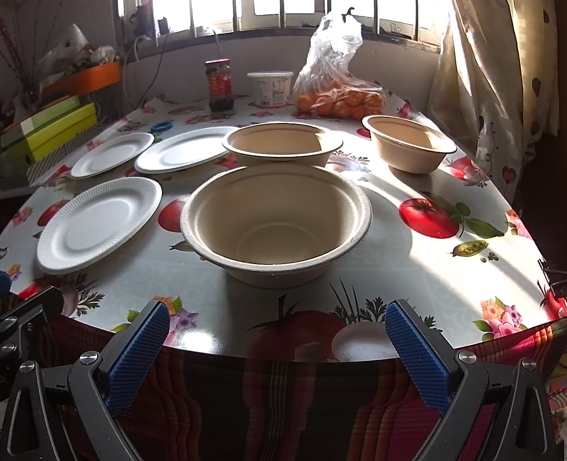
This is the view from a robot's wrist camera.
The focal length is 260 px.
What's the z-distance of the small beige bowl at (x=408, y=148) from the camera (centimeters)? 25.4 centimeters
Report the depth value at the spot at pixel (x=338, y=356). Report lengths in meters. 0.129 meters
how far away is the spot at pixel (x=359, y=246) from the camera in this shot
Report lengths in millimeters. 206 millimeters
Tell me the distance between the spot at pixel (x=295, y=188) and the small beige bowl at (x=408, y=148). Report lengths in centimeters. 14.5 centimeters
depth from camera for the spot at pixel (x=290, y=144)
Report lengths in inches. 12.5 inches
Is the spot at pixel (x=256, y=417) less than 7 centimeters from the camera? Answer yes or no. No
